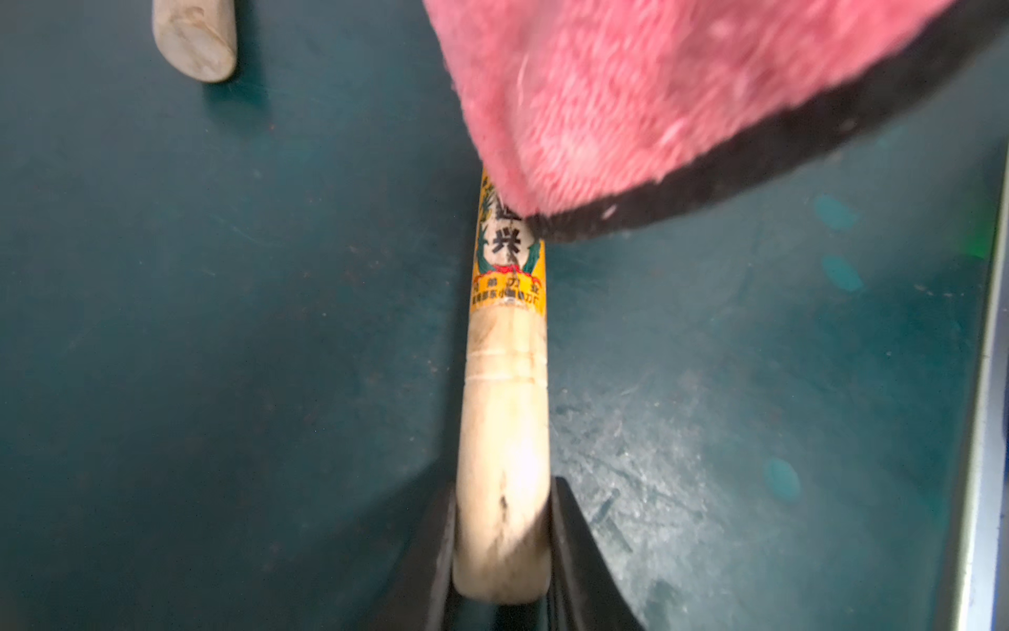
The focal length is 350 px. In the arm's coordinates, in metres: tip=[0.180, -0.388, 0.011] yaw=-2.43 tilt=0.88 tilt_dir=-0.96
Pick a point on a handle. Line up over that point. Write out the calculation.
Handle: at (502, 478)
Going straight down, the gripper lands at: (500, 506)
Error right in the picture: about -0.003 m
Error up in the picture: about 0.006 m
Picture right, in the arm's axes = (cos(yaw), sin(yaw)) = (cos(-2.43), sin(-2.43)) = (-0.757, -0.653)
Picture up, in the arm's axes = (-sin(yaw), cos(yaw)) = (0.653, -0.757)
Move = error right * picture right + error up * picture up = -0.003 * (-0.757, -0.653) + 0.006 * (0.653, -0.757) = (0.006, -0.003) m
Goal = tip + move = (0.180, -0.388) + (0.006, -0.003) = (0.186, -0.391) m
Length of the move = sqrt(0.006^2 + (-0.003)^2) = 0.007 m
Already lined up (within 0.02 m)? 0.007 < 0.02, so yes
